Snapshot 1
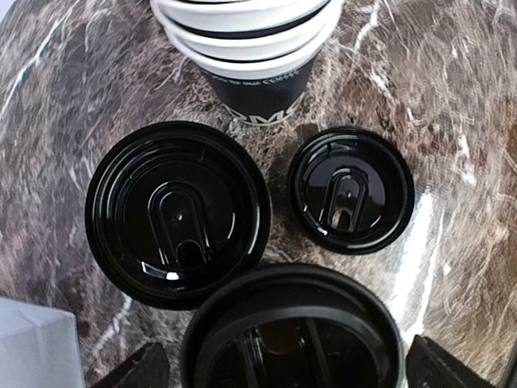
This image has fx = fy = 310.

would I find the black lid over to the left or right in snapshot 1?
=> Right.
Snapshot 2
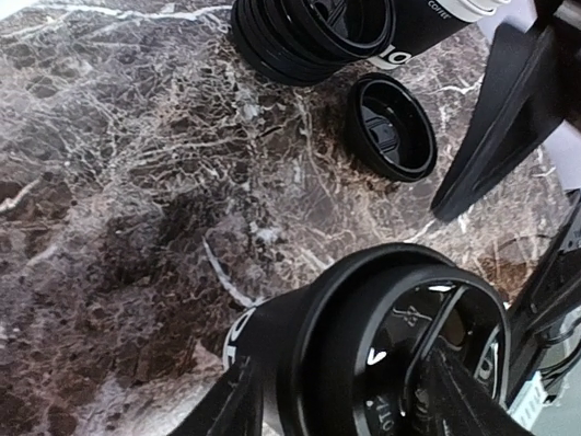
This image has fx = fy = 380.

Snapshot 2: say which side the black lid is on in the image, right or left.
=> Right.
